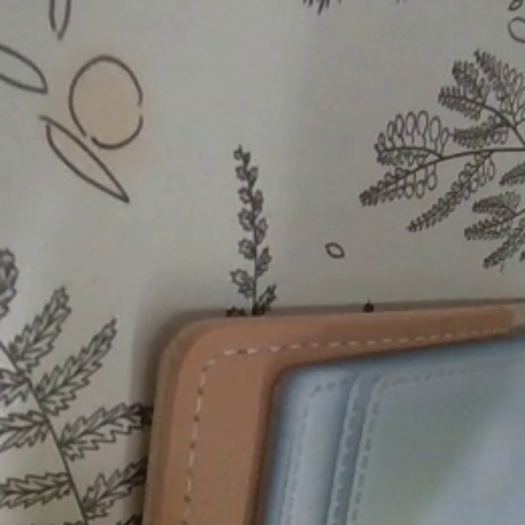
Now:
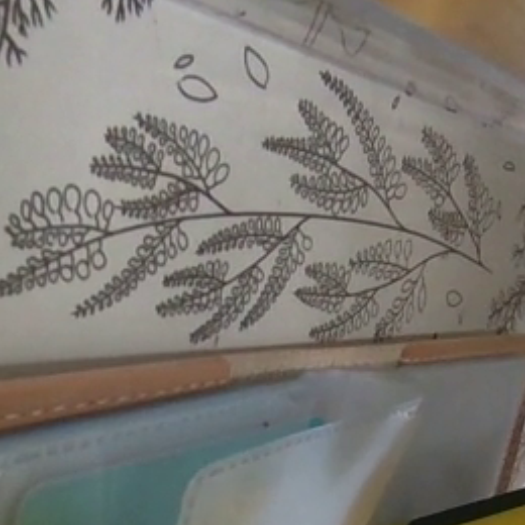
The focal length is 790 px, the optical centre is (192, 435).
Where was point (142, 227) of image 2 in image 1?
[465, 154]
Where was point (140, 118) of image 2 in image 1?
[478, 54]
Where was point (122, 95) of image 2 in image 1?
[469, 33]
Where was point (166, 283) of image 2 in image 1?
[474, 209]
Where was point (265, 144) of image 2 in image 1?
out of view
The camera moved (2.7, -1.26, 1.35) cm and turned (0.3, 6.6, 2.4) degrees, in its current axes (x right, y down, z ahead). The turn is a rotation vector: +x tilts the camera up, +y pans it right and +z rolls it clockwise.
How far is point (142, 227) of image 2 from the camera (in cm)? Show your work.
Same point in image 1: (465, 154)
Lens distortion: small
Corrected for the turn = (465, 154) rotated by (-0.3, -6.6, -2.4) degrees = (355, 158)
Shift in x = 355 - 142 = 213 px
Pixels from centre = 355 - 192 = 163 px
Depth = (focal length * move right - pixels from centre * move ahead) / shift = (790 * 2.7 - 163 * 1.35) / 213 = (2133 - 220.05) / 213 = 1912.95 / 213 = 9.0 cm
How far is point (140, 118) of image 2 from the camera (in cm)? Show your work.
Same point in image 1: (478, 54)
Lens distortion: small
Corrected for the turn = (478, 54) rotated by (-0.3, -6.6, -2.4) degrees = (363, 62)
Shift in x = 363 - 140 = 223 px
Pixels from centre = 363 - 192 = 171 px
Depth = (focal length * move right - pixels from centre * move ahead) / shift = (790 * 2.7 - 171 * 1.35) / 223 = (2133 - 230.85) / 223 = 1902.15 / 223 = 8.5 cm
